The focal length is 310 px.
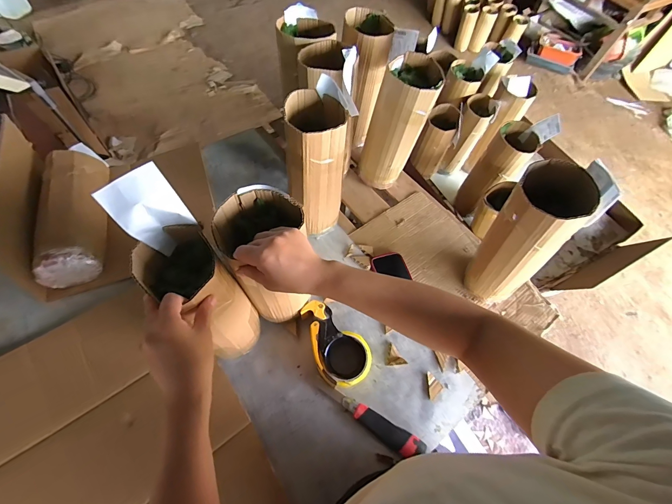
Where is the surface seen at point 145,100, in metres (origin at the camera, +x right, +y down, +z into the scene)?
(-1.282, -1.014, 2.093)

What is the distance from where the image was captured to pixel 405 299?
363 mm

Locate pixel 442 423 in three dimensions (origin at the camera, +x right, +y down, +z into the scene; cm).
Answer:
(19.7, 31.7, 57.6)

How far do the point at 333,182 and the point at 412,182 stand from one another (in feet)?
1.125

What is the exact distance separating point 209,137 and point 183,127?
0.245 meters

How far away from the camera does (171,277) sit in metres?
0.424

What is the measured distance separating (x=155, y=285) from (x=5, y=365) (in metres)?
0.465

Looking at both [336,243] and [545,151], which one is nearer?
[336,243]

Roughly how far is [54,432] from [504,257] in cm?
84.3

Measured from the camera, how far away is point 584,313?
4.710ft

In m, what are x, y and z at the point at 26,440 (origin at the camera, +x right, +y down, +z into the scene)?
(-0.525, 0.320, 0.530)

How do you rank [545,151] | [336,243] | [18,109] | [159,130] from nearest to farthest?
[336,243], [18,109], [545,151], [159,130]

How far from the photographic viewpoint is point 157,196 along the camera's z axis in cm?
37.9

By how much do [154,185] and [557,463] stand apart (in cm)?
45.7

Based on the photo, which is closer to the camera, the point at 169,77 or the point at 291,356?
the point at 291,356

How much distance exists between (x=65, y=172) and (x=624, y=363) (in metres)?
2.009

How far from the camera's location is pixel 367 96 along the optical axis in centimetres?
78.4

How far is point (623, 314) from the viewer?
1423mm

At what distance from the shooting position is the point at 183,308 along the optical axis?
35.6cm

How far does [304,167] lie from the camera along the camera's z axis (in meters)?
0.560

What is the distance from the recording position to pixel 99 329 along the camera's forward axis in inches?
25.53

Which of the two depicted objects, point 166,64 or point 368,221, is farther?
point 166,64

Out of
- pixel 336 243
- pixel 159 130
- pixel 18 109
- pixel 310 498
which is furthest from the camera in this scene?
pixel 159 130
